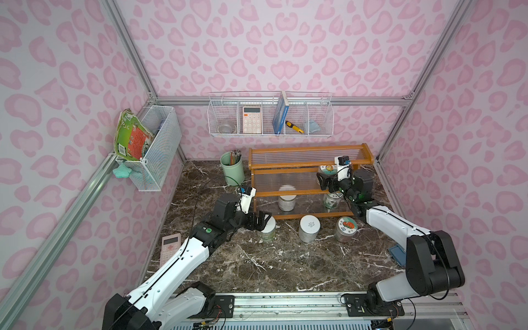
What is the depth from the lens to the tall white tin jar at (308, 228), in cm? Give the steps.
Actual size ≈ 8.4 cm
Edges: (298, 226), (319, 230)
Size in the image = √((319 - 298)² + (230 - 226)²) = 21 px
Focal length ≈ 210 px
Distance = focal length · actual size / size in the image = 210 · 8.4 / 21 = 84.0 cm
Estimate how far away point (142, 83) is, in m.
0.880
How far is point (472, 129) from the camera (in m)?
0.713
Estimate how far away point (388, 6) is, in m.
0.728
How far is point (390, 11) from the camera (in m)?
0.739
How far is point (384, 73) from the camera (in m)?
0.902
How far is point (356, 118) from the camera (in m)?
1.069
